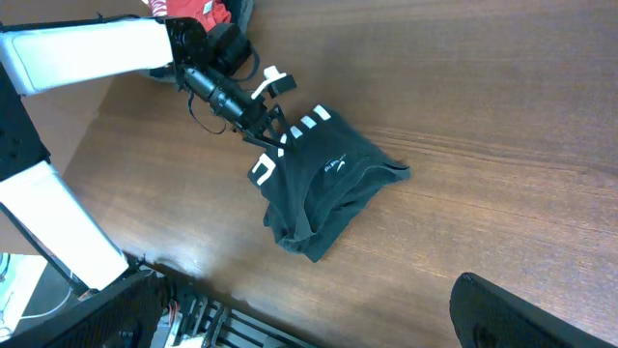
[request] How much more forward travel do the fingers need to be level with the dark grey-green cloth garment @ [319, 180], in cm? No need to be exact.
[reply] 38 centimeters
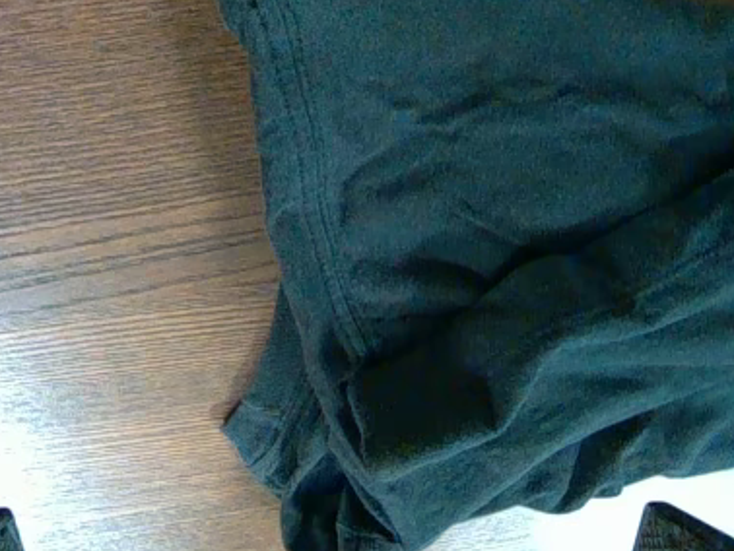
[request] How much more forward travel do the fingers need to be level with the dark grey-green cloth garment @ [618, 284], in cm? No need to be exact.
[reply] 11 centimeters
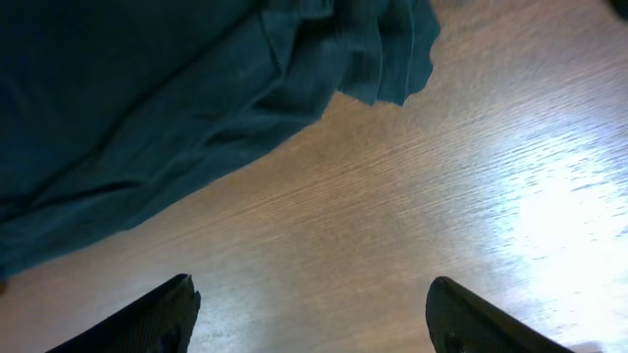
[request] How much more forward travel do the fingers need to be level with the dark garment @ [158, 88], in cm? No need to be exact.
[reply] 17 centimeters
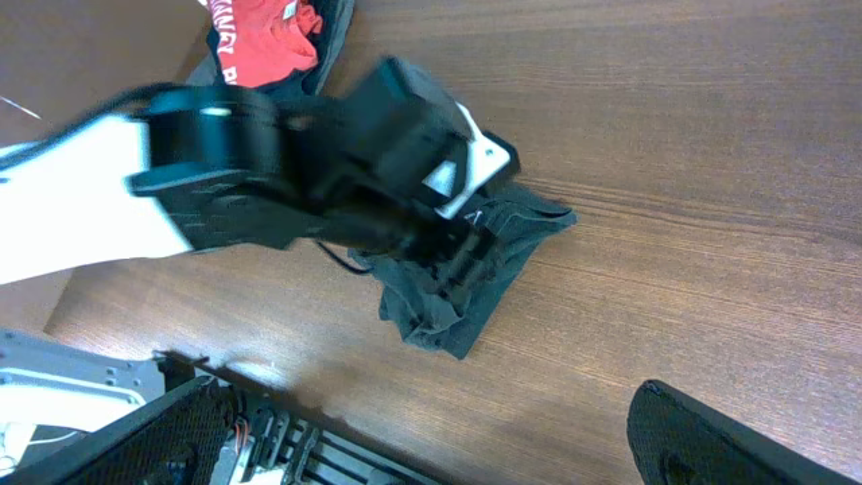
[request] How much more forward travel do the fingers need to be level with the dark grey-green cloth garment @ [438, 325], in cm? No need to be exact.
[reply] 33 centimeters
